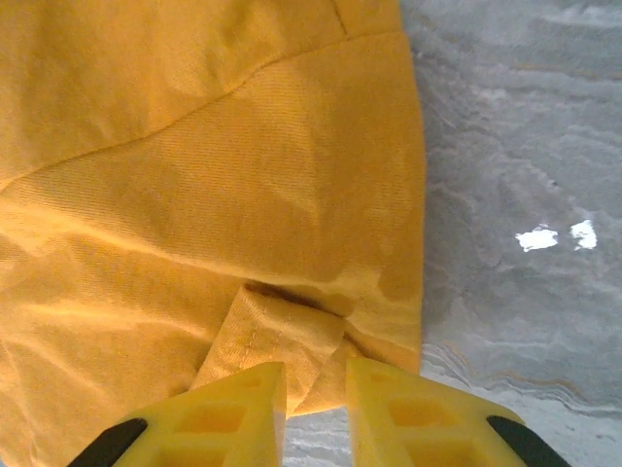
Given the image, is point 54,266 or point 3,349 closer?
point 54,266

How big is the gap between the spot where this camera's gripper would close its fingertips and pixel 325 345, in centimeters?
1.0

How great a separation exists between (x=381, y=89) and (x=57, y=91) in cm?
7.7

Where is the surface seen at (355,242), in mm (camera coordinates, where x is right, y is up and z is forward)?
(10, -2, 93)

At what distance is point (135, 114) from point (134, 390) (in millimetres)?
89

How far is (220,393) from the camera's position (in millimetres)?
73

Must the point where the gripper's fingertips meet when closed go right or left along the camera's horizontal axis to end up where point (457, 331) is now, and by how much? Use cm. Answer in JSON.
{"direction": "right", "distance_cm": 3.8}

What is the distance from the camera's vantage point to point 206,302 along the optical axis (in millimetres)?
110

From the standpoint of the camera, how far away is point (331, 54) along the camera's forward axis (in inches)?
3.17

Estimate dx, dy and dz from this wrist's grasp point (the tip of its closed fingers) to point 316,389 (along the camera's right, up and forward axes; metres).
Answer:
(0.000, -0.010, 0.018)

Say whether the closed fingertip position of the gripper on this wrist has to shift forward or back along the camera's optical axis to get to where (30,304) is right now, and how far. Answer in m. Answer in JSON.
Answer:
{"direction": "forward", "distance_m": 0.024}

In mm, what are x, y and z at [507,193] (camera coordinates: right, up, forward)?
(44, 9, 86)

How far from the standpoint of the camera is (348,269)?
94 mm

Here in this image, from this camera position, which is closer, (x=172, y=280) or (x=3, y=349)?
(x=172, y=280)

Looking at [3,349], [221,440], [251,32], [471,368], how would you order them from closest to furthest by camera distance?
[221,440] < [251,32] < [471,368] < [3,349]

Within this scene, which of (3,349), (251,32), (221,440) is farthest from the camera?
(3,349)

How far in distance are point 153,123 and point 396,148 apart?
59 mm

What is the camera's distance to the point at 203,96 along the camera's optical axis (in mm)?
89

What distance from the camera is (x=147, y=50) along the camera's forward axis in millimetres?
88

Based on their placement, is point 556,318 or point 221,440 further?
point 556,318

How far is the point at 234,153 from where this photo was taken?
0.295 feet

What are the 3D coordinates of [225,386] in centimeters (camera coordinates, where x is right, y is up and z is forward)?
(-1.7, -3.1, 7.6)

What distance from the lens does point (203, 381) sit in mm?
113

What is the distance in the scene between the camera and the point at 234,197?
0.304 ft

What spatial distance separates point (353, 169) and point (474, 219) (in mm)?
31
